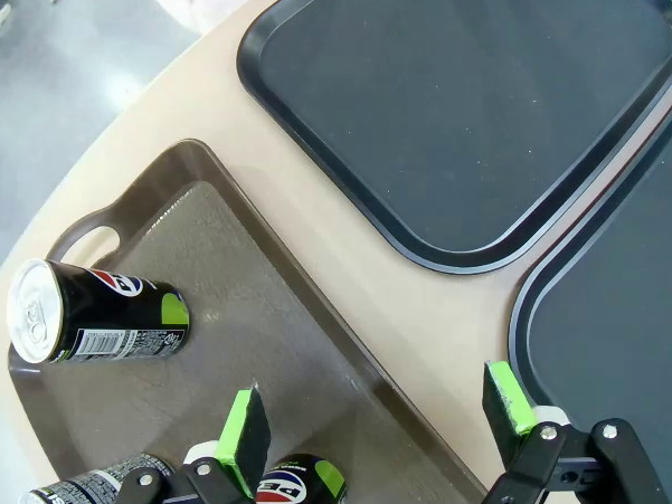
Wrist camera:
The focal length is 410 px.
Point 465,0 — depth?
10.2 in

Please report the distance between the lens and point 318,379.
9.5 in

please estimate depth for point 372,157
10.1 in

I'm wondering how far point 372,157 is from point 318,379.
5.7 in

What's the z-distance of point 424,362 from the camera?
9.2 in

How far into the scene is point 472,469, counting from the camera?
8.5 in

